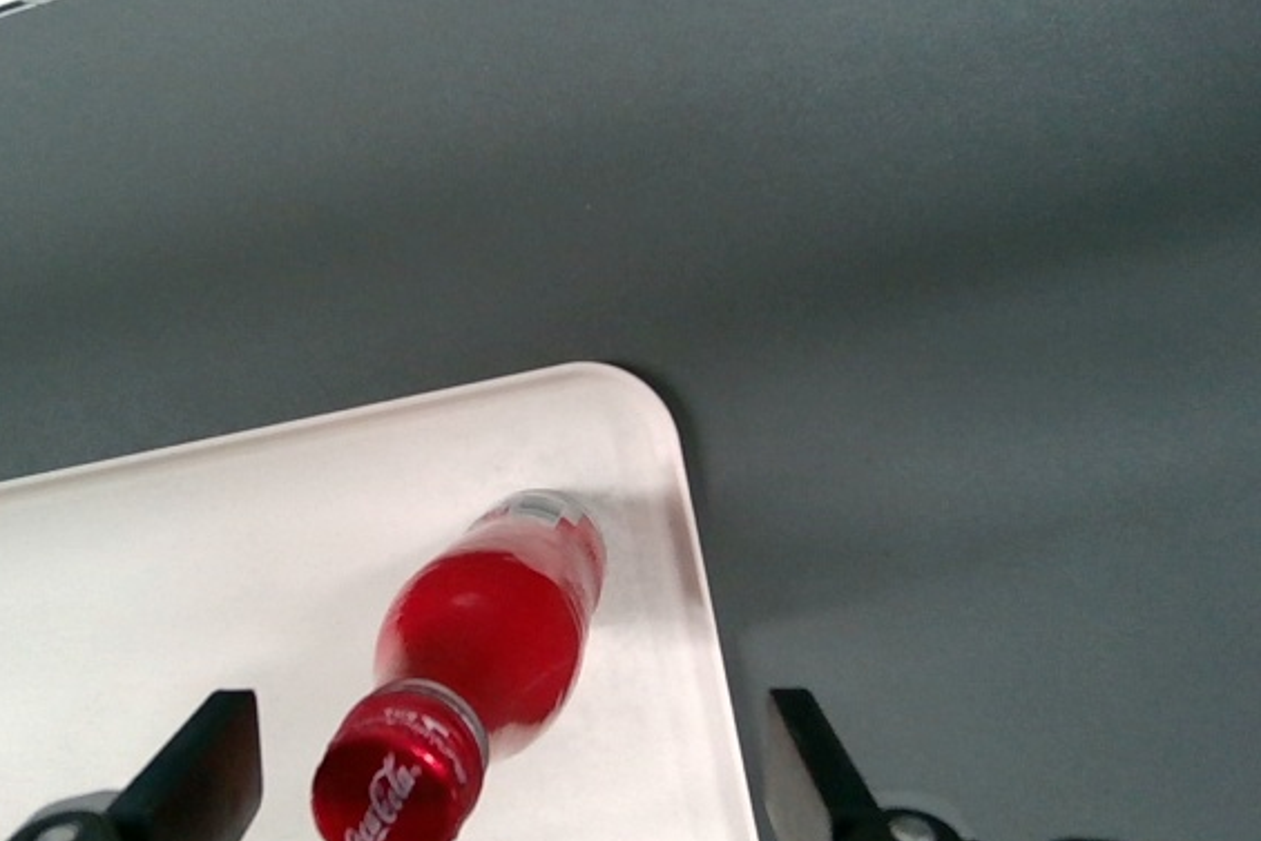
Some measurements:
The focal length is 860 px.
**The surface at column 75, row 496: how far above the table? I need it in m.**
0.000 m

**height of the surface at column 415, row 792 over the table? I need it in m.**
0.179 m

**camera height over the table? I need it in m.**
0.316 m

